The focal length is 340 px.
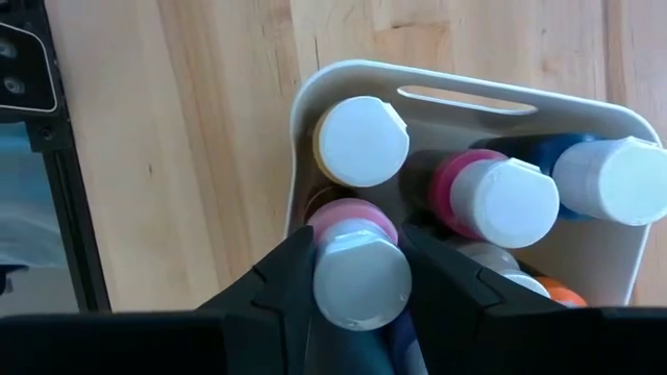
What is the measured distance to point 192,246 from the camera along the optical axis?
208mm

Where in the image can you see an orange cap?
[564,297]

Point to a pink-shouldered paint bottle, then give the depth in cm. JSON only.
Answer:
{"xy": [359, 268], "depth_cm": 8.8}

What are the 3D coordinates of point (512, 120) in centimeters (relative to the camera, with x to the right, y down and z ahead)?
(8.2, -2.9, 15.3)

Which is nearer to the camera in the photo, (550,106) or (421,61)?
(550,106)

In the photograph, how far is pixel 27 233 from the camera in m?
0.209

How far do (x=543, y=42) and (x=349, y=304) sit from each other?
196 millimetres

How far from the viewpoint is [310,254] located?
86mm

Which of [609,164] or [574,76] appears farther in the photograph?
[574,76]

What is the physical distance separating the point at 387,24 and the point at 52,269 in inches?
9.98

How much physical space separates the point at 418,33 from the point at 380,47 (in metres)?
0.023

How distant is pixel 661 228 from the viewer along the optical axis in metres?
0.206

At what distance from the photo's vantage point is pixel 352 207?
0.111 m

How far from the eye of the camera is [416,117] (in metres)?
0.185

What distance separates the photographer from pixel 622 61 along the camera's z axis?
0.196 meters

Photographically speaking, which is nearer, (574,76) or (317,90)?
(317,90)

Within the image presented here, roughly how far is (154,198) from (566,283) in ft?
0.728

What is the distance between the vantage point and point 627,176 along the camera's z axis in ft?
0.331

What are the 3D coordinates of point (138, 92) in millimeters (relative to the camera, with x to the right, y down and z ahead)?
(-115, -55, 199)
